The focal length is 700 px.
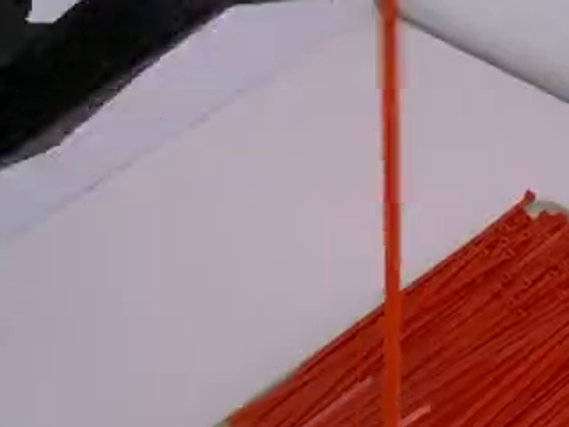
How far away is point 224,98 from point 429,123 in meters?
0.267

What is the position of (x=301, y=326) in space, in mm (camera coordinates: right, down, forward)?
(15, 96, 596)

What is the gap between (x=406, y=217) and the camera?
64.9 centimetres

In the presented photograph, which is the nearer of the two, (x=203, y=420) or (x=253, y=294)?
(x=203, y=420)

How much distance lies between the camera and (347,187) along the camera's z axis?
70.3 cm

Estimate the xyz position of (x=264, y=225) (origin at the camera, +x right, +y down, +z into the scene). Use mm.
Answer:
(-18, 12, 705)

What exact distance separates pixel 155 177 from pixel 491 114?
0.380 metres

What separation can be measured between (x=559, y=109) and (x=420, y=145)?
0.146 m

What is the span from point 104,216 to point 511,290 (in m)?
0.463

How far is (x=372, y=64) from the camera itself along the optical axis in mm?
847

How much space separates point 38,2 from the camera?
0.735m

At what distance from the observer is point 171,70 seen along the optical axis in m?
0.829

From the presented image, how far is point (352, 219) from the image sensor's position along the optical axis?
0.669 metres

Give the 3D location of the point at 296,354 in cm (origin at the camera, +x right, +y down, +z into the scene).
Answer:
(1.0, 11.7, 57.6)

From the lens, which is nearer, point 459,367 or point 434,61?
point 459,367

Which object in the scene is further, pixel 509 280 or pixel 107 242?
pixel 107 242

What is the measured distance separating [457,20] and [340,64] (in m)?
0.150

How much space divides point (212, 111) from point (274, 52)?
105 millimetres

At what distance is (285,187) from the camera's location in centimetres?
73.5

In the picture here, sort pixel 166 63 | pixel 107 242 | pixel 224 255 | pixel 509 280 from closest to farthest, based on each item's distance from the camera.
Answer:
pixel 509 280 < pixel 224 255 < pixel 107 242 < pixel 166 63

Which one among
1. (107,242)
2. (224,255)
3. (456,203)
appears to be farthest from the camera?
(107,242)

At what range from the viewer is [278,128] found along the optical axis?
81.5cm

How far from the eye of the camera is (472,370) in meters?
0.502
